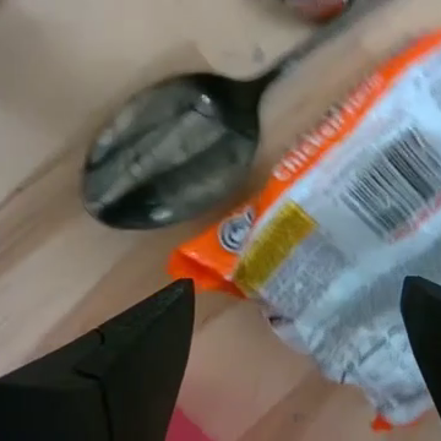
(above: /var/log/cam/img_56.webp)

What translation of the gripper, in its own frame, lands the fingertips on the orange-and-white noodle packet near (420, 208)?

About 3.8cm right, 1.8cm up and 1.9cm forward.

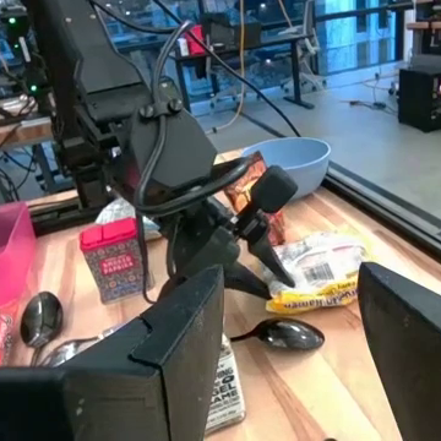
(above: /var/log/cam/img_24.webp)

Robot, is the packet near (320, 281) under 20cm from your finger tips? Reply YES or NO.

NO

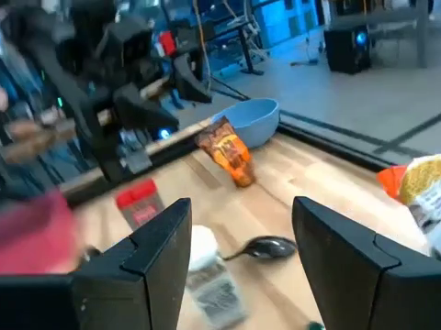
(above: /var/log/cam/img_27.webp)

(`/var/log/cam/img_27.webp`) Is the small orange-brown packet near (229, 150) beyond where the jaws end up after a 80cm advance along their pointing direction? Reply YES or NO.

NO

